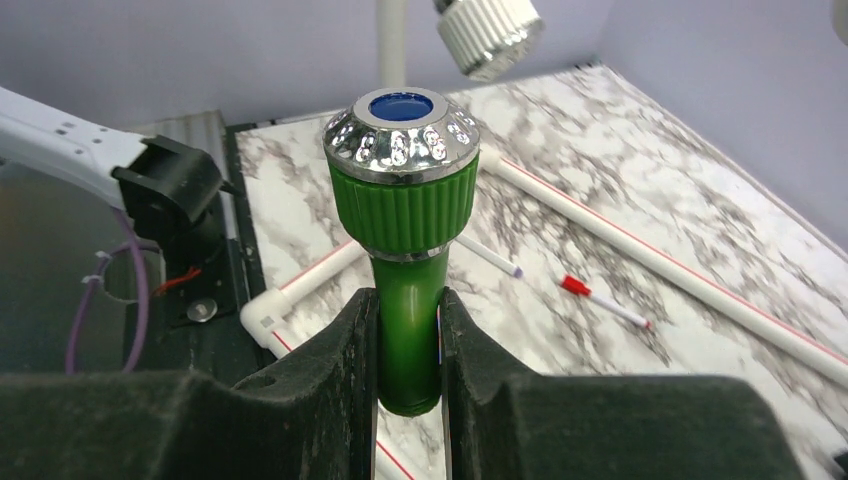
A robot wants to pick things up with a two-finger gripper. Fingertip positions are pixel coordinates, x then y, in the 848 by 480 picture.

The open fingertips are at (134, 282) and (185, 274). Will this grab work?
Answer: No

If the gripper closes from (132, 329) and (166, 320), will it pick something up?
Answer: Yes

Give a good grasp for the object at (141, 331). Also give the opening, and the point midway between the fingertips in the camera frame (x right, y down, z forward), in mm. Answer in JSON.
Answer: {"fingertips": [[127, 327], [174, 313]], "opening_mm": 46, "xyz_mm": [-287, 82, 448]}

